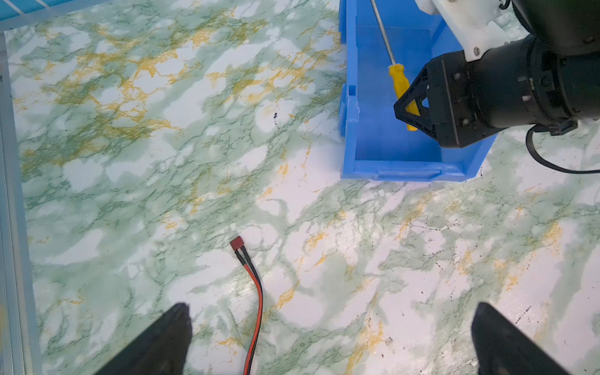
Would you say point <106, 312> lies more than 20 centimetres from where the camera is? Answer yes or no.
Yes.
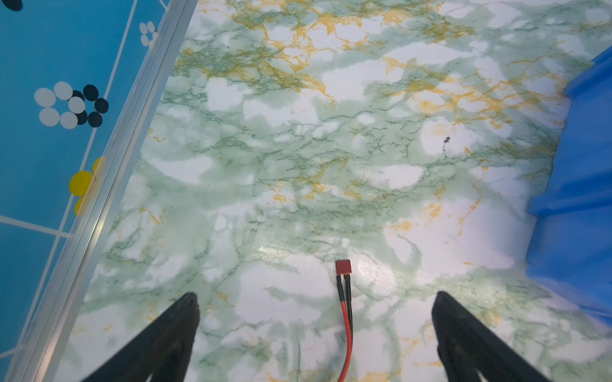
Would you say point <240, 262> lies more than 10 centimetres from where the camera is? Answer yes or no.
Yes.
